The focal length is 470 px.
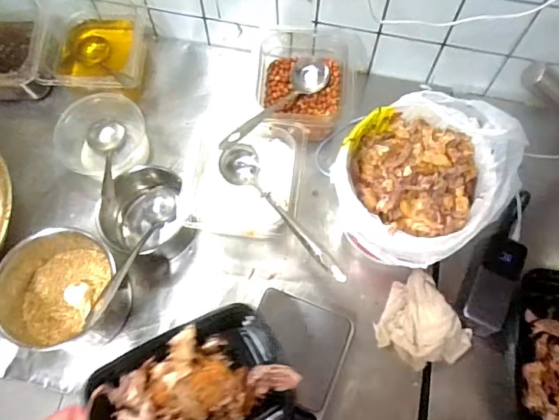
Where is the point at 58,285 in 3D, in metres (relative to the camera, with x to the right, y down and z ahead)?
(-0.319, 0.109, 0.679)

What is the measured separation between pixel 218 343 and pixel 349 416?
21.4 centimetres

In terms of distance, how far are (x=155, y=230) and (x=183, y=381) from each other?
0.854ft

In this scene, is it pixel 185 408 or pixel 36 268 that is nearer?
pixel 185 408

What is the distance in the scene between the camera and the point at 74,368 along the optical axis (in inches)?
25.73

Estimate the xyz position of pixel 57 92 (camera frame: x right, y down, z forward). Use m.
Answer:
(-0.381, -0.201, 0.809)

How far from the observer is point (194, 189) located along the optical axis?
2.160ft

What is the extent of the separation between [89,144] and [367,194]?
0.46 m

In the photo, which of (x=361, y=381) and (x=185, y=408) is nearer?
(x=185, y=408)

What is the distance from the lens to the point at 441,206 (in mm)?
574

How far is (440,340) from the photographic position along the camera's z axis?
612 millimetres

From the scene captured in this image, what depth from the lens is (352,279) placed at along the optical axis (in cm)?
68.4

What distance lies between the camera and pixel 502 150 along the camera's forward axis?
56.6 centimetres

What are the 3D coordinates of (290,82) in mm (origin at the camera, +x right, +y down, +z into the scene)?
(18, -205, 759)

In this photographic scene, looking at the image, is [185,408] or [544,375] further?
[544,375]

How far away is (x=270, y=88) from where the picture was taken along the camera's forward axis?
0.76 m

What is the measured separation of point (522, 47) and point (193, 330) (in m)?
0.62

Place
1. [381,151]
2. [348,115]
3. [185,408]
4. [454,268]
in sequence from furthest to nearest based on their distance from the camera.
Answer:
[348,115] → [454,268] → [381,151] → [185,408]

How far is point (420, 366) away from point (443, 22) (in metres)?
0.49

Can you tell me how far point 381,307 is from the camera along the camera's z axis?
0.67 metres

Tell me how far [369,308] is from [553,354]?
24.3 cm

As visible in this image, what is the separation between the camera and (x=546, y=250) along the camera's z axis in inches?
28.53

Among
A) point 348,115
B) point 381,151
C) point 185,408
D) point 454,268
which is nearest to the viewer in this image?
point 185,408
